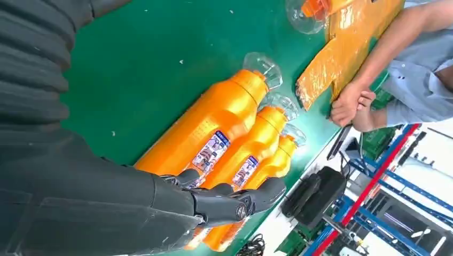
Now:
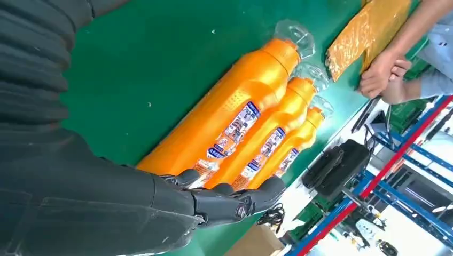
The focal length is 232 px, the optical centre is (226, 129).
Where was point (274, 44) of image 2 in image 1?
[242, 75]
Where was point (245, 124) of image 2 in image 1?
[215, 153]
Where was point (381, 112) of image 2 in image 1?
[354, 139]
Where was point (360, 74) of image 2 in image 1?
[331, 104]
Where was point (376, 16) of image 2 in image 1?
[340, 52]
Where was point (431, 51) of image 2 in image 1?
[392, 83]
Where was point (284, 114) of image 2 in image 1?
[256, 143]
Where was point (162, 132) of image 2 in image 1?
[127, 162]
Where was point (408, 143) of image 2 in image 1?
[383, 168]
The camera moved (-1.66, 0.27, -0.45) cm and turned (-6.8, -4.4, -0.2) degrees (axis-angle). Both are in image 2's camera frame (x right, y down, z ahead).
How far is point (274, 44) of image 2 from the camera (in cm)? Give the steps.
Match in image 1: (242, 75)
Lens distortion: small
Corrected for the turn = (242, 75) rotated by (6.8, 4.4, 0.2) degrees = (261, 44)
Shift in x = 261 - 274 = -13 px
Pixels from centre = 261 - 226 = 35 px
Depth = (focal length * move right - pixels from centre * move ahead) / shift = (232 * (-1.66) - 35 * (-0.45)) / (-13) = (-385.12 - (-15.75)) / (-13) = -369.37 / (-13) = 28.4 cm
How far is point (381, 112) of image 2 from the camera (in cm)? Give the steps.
Match in image 1: (354, 139)
Lens distortion: small
Corrected for the turn = (354, 139) rotated by (6.8, 4.4, 0.2) degrees = (379, 112)
Shift in x = 379 - 381 = -2 px, too small to triangulate
Depth ≈ 101.7 cm
